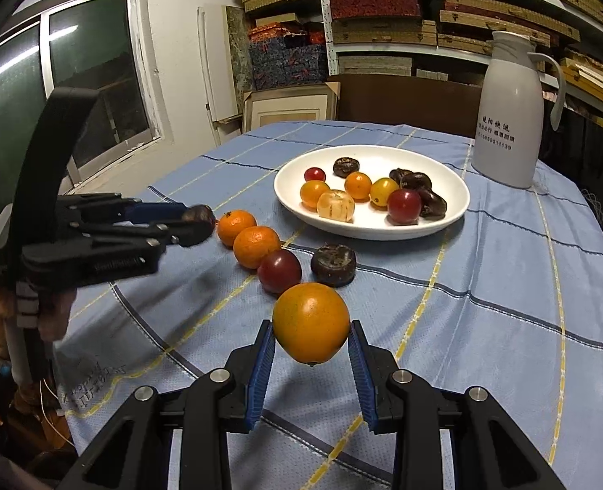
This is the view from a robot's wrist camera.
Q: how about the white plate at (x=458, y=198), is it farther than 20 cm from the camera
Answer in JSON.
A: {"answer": true}
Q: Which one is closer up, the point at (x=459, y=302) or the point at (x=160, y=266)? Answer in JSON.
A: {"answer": "point at (x=459, y=302)"}
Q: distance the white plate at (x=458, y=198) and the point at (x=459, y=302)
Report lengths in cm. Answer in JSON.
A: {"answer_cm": 15.3}
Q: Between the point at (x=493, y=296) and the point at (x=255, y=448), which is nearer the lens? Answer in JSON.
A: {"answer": "point at (x=255, y=448)"}
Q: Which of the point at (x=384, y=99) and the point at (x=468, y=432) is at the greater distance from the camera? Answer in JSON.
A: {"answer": "point at (x=384, y=99)"}
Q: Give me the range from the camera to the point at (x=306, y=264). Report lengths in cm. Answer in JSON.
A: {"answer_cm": 25.4}
